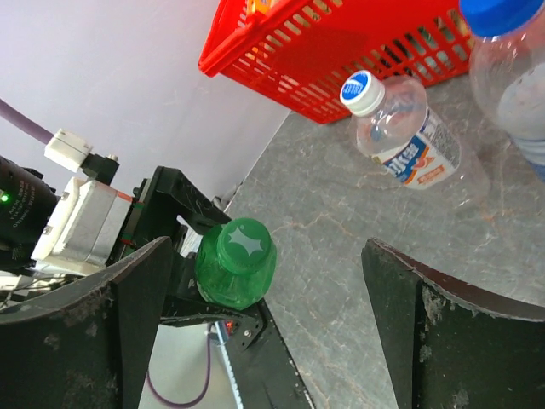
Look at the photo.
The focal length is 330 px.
**Question:** Is the blue-and-white cap located at (362,91) less or more of a hazard to an arm working on the right side of the view than to one on the left?
**Answer:** more

**Question:** Project the centers of the green cap located at (244,242) and the blue cap located at (490,17) onto the image's horizontal axis. Which end of the resulting interval, right or left, comes from the blue cap located at (490,17)?
**Answer:** right

**Question:** Which side of the blue-and-white cap located at (362,91), left or right from the camera's view, is farther from the blue cap located at (490,17) for a hand to reach in?
**Answer:** left

